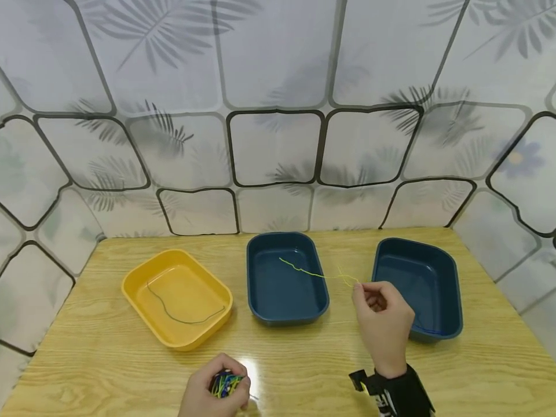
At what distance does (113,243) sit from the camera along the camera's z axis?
74.7cm

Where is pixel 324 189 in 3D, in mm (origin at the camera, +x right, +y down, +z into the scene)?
(110, -49, 679)

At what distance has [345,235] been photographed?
0.80 meters

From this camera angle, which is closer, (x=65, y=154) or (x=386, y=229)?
(x=65, y=154)

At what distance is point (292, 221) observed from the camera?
2.493 feet

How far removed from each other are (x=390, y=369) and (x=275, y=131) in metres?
0.48

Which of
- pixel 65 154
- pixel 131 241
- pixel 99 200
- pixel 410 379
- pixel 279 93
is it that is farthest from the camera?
pixel 131 241

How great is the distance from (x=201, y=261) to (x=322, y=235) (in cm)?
33.9

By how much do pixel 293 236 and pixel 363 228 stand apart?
0.726 feet

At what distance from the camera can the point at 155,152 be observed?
57.3cm

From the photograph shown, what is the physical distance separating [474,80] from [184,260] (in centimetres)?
71.7

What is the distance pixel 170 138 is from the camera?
0.55 meters

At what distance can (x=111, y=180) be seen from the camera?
0.60 m

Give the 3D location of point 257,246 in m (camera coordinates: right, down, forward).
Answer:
(-0.053, 0.109, 0.720)

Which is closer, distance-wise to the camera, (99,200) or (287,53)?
(287,53)

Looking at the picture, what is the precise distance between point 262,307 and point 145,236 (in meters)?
0.40

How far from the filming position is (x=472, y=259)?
29.03 inches

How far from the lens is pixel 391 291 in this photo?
0.42 metres

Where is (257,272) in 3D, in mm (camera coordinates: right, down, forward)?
(-50, 172, 672)

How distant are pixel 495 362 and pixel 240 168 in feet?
2.12

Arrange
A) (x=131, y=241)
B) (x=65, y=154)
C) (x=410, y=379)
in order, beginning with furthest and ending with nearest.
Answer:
(x=131, y=241) → (x=65, y=154) → (x=410, y=379)

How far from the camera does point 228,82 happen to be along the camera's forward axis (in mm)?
488
